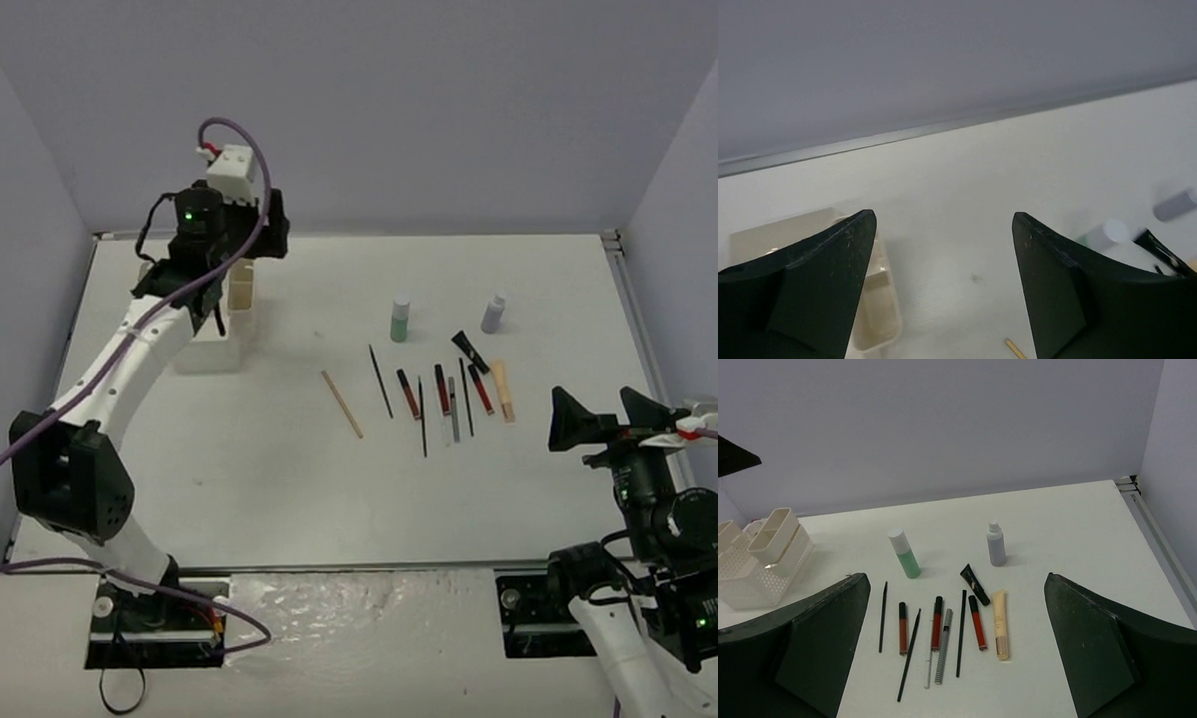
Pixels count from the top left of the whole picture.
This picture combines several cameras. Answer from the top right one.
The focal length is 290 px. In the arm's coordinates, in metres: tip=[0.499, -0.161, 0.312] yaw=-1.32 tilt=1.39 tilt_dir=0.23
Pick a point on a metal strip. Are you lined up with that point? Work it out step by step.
Metal strip: pixel (943, 126)
Spot straight below the gripper: (932, 298)
Error right in the image ≈ 0.009 m
Error up in the image ≈ 0.299 m
Image right, in the arm's axes = (cos(yaw), sin(yaw)) = (cos(-1.32), sin(-1.32)) = (0.248, -0.969)
Image up, in the arm's axes = (-sin(yaw), cos(yaw)) = (0.969, 0.248)
Move = error right × image right + error up × image up = 0.009 × (0.248, -0.969) + 0.299 × (0.969, 0.248) = (0.292, 0.065) m
Goal = tip + move = (0.499, -0.161) + (0.292, 0.065) = (0.791, -0.096) m
Length of the move = √(0.292² + 0.065²) = 0.299 m
Lined up (within 0.02 m)? 0.299 ≥ 0.02, so no
